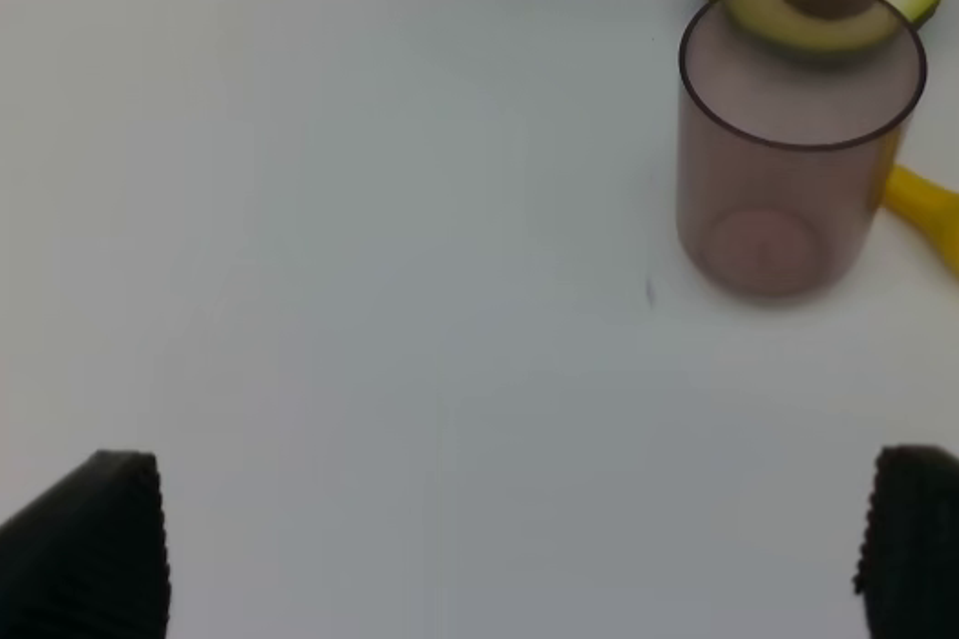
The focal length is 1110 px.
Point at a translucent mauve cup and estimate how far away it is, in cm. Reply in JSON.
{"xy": [795, 112], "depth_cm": 34.5}
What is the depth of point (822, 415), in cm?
34.7
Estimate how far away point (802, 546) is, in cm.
32.4
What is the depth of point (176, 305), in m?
0.385
